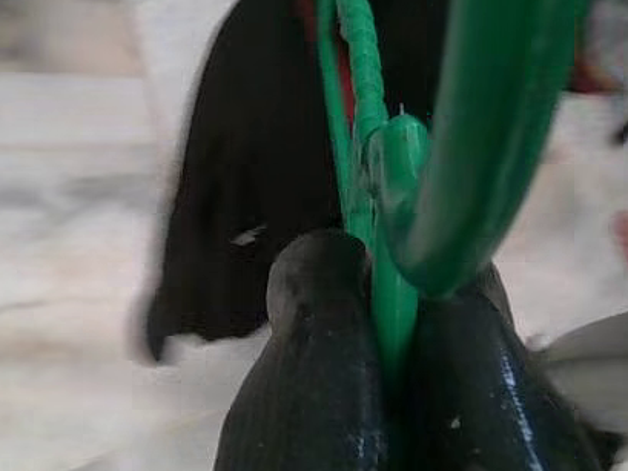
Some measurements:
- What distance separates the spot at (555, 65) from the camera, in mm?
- Approximately 63 mm.
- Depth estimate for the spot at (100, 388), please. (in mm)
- Its depth is about 708 mm.
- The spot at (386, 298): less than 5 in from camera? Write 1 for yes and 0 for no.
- 1
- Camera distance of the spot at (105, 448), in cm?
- Depth: 68.5 cm.
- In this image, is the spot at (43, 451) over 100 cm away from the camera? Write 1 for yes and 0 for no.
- 0
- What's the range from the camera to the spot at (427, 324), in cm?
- The spot at (427, 324) sits about 6.8 cm away.
